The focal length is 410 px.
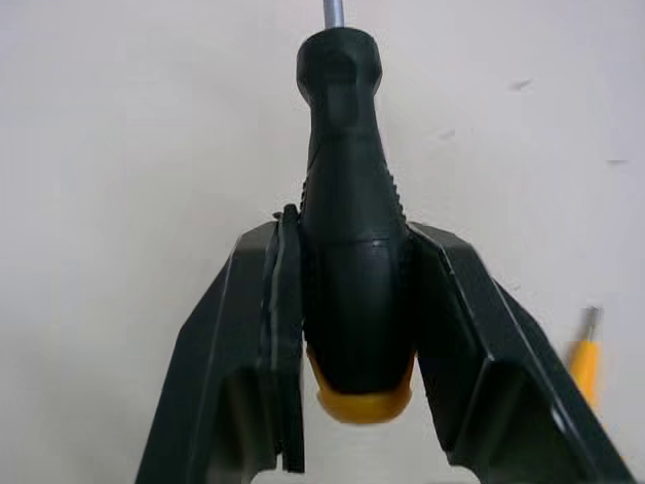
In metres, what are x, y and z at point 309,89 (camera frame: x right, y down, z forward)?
(-0.003, -0.035, 0.093)

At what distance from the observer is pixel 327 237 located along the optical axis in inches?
3.10

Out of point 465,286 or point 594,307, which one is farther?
point 594,307

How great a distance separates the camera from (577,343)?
0.151 meters

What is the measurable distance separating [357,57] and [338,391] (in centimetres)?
7.1

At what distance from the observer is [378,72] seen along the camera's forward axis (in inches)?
3.72

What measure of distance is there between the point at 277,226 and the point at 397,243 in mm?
25

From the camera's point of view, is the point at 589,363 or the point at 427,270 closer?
the point at 427,270

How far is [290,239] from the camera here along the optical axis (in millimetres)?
79

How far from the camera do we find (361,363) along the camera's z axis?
0.247ft

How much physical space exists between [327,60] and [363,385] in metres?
0.070

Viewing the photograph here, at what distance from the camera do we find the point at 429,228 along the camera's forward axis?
8.6 cm

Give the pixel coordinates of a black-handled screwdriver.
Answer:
(349, 253)

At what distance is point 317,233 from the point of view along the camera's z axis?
0.080 metres

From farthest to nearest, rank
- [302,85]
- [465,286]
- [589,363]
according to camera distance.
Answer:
[589,363], [302,85], [465,286]

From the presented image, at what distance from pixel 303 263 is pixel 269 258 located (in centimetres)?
1.2

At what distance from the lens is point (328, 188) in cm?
8.3

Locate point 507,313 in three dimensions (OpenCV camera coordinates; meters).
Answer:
(0.028, 0.011, 0.061)
